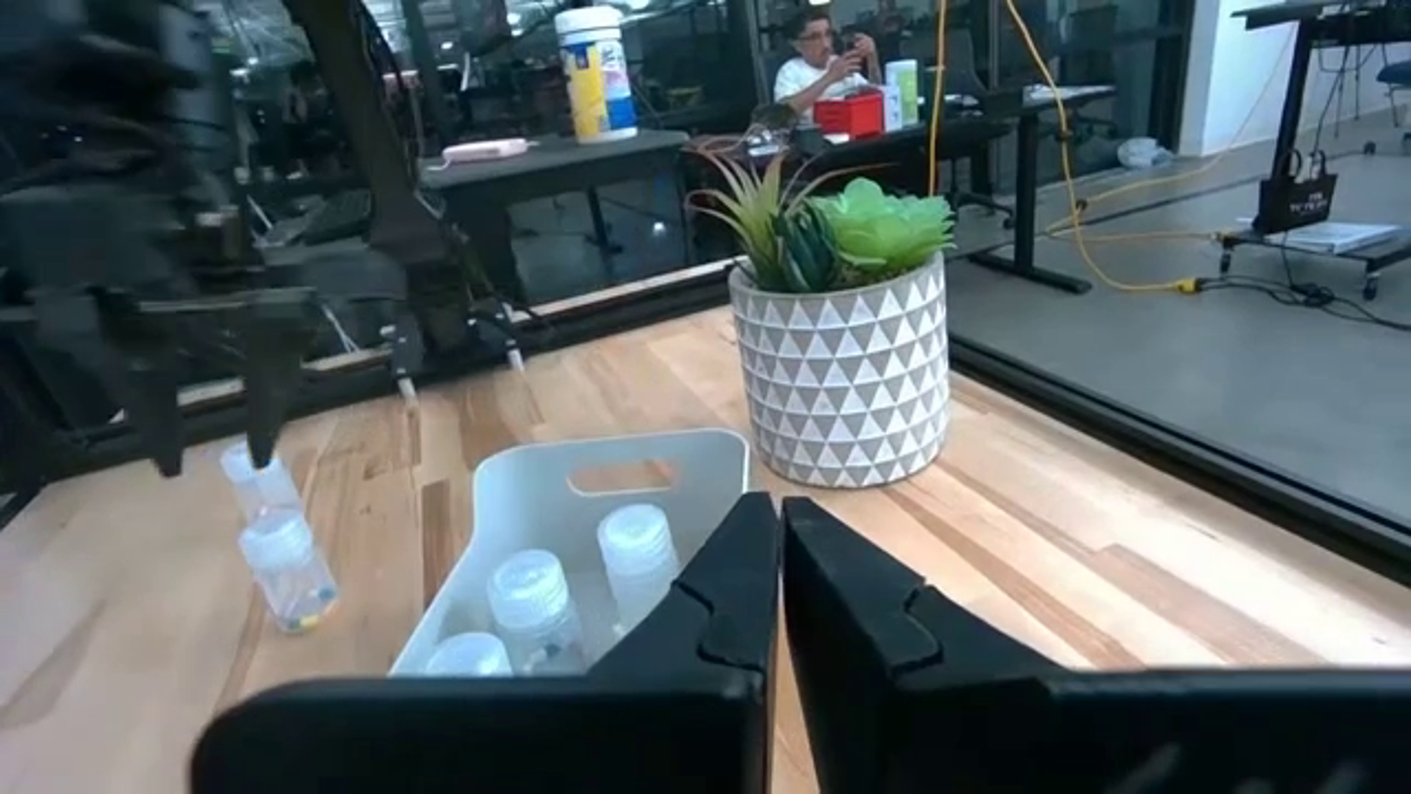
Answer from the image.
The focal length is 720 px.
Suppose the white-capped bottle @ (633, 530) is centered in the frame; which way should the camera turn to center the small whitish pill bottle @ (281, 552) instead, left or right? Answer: left
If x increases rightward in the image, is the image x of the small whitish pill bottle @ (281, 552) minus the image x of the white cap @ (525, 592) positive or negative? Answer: negative
